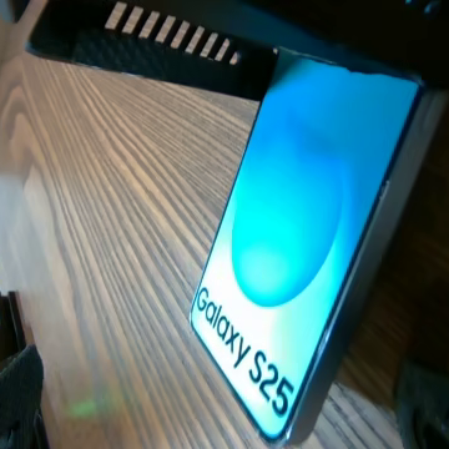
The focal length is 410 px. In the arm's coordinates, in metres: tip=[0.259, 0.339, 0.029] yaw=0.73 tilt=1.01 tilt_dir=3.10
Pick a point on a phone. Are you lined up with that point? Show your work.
Phone: at (344, 122)
Spot straight below the gripper: (258, 366)
Gap right in the picture ≈ 0.027 m
Gap up in the picture ≈ 0.059 m
Picture right, in the arm's axes = (cos(yaw), sin(yaw)) = (cos(0.73), sin(0.73)) = (0.745, 0.667)
Picture up, in the arm's axes = (-sin(yaw), cos(yaw)) = (-0.667, 0.745)
Move = gap right × picture right + gap up × picture up = 0.027 × (0.745, 0.667) + 0.059 × (-0.667, 0.745) = (-0.019, 0.062) m
Target = tip + move = (0.259, 0.339) + (-0.019, 0.062) = (0.240, 0.401) m
Length of the move = √((-0.019)² + 0.062²) = 0.065 m
Lined up (within 0.02 m)? 0.065 ≥ 0.02, so no
